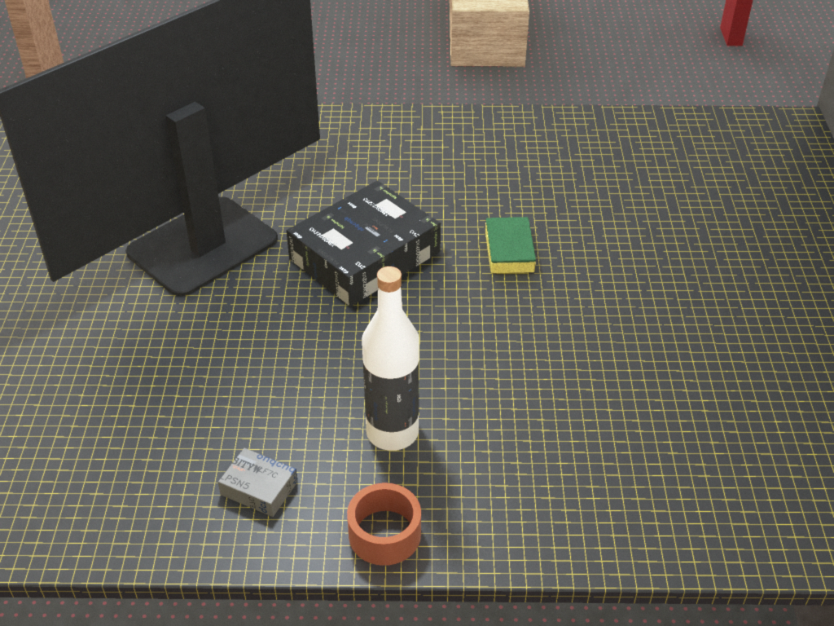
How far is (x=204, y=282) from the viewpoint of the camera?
1801 mm

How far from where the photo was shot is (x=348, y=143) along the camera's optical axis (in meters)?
2.099

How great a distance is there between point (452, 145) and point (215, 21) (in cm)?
59.3

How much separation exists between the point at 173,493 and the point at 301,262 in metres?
0.485

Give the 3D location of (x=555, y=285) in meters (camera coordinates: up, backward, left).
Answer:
(0.045, -1.809, -0.229)

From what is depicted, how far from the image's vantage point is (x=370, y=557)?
1.414 m

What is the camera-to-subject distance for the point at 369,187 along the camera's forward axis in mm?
1895

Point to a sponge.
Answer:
(510,244)

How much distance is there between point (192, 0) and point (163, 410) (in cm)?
298.3

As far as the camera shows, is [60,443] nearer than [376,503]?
No

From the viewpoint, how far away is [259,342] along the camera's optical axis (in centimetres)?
171.3

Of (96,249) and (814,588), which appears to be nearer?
(814,588)

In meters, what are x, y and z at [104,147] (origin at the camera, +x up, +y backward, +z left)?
(0.244, -1.620, 0.462)

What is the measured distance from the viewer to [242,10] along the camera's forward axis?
167.6 cm

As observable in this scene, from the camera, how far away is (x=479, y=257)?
186.1cm

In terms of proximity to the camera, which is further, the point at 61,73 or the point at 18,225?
the point at 18,225

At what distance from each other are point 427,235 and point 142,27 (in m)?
2.656

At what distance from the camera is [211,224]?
182.4 centimetres

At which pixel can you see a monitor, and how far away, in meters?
(165, 138), 1.695 meters
